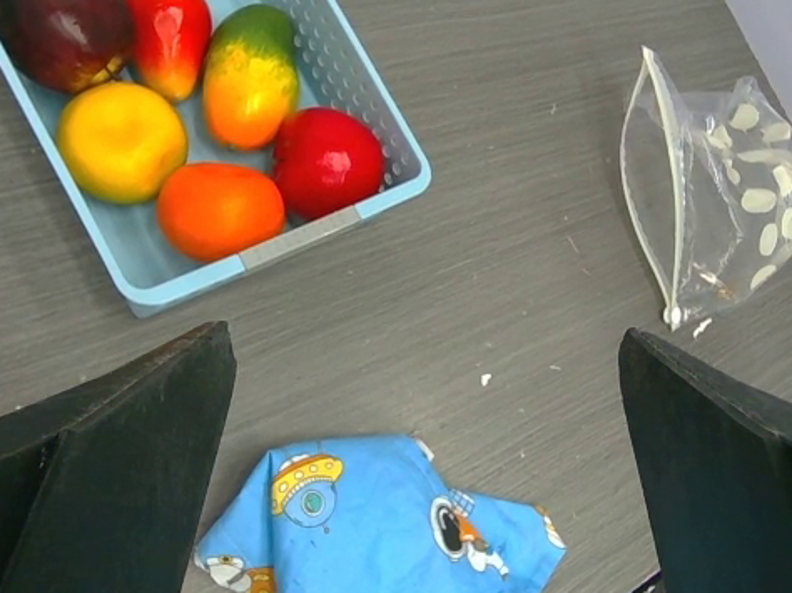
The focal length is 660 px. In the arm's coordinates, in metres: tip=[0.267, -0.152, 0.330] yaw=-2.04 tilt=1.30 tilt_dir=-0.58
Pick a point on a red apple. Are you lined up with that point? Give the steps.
Red apple: pixel (328, 156)
Going straight down, the gripper lands at: (242, 465)
Error right in the image ≈ 0.022 m
Error up in the image ≈ 0.188 m
Image right, in the arm's axes = (cos(yaw), sin(yaw)) = (cos(-2.04), sin(-2.04)) = (-0.452, -0.892)
Image up, in the arm's axes = (-sin(yaw), cos(yaw)) = (0.892, -0.452)
Move = error right × image right + error up × image up = 0.022 × (-0.452, -0.892) + 0.188 × (0.892, -0.452) = (0.158, -0.105) m
Goal = tip + move = (0.267, -0.152) + (0.158, -0.105) = (0.425, -0.257) m
Distance to move = √(0.158² + (-0.105)²) = 0.190 m
Lined up (within 0.02 m)? 0.190 ≥ 0.02, so no
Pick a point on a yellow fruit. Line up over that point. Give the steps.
Yellow fruit: pixel (121, 136)
Going straight down, the gripper lands at: (242, 465)
Error right in the image ≈ -0.102 m
Error up in the image ≈ 0.181 m
Image right, in the arm's axes = (cos(yaw), sin(yaw)) = (cos(-2.04), sin(-2.04)) = (-0.452, -0.892)
Image up, in the arm's axes = (-sin(yaw), cos(yaw)) = (0.892, -0.452)
Move = error right × image right + error up × image up = -0.102 × (-0.452, -0.892) + 0.181 × (0.892, -0.452) = (0.208, 0.009) m
Goal = tip + move = (0.267, -0.152) + (0.208, 0.009) = (0.475, -0.143) m
Distance to move = √(0.208² + 0.009²) = 0.208 m
Lined up before the move (within 0.02 m)? 0.208 ≥ 0.02, so no
